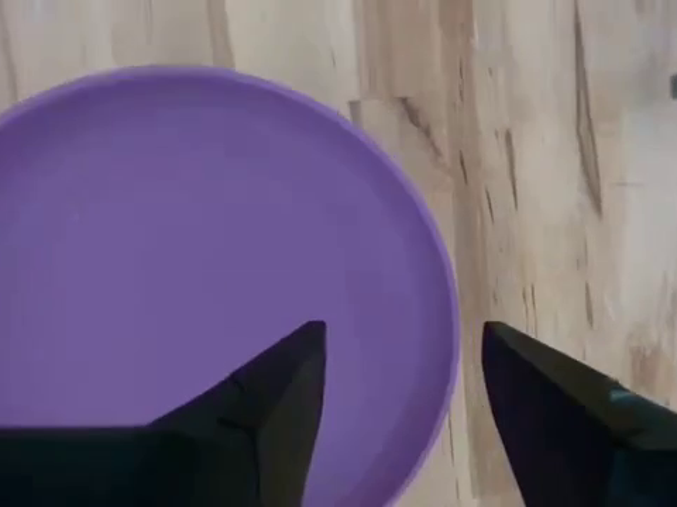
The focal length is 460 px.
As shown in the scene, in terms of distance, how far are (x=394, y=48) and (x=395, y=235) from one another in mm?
80

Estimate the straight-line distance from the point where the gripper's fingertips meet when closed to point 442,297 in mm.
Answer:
91

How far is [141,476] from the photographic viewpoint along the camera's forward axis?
0.036 meters

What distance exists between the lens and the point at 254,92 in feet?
0.556

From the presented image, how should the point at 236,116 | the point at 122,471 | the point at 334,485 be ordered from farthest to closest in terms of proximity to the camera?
the point at 334,485, the point at 236,116, the point at 122,471

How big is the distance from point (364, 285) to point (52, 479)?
0.551 ft

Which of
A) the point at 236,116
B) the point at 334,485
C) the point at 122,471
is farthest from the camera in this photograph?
the point at 334,485

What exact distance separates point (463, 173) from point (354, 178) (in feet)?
0.179

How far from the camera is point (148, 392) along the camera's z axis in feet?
0.654

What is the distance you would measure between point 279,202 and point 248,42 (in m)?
0.066

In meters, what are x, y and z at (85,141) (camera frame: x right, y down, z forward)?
(-0.094, -0.042, 0.174)

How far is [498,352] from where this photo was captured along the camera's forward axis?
92 millimetres

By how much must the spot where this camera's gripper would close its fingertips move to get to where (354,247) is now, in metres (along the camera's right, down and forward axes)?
(-0.009, -0.022, 0.089)

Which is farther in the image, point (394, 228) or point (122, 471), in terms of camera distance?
point (394, 228)

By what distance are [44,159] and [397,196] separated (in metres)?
0.133

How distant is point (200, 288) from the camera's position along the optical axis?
0.195 metres

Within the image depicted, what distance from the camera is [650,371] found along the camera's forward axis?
0.238m

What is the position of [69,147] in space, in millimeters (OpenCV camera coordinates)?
(-99, -39, 173)

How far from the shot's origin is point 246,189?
0.190 meters

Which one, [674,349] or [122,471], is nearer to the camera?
[122,471]

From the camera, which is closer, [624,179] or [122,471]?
[122,471]

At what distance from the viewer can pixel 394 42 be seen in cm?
19.4

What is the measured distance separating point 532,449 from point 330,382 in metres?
0.136

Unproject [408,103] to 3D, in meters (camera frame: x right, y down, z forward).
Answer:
(0.031, -0.066, 0.199)

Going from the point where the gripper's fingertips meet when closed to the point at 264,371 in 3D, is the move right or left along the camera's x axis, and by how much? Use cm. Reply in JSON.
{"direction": "left", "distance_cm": 2.9}

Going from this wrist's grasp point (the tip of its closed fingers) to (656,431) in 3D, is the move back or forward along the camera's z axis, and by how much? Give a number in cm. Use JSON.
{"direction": "back", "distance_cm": 5.4}

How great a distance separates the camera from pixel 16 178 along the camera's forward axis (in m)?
0.170
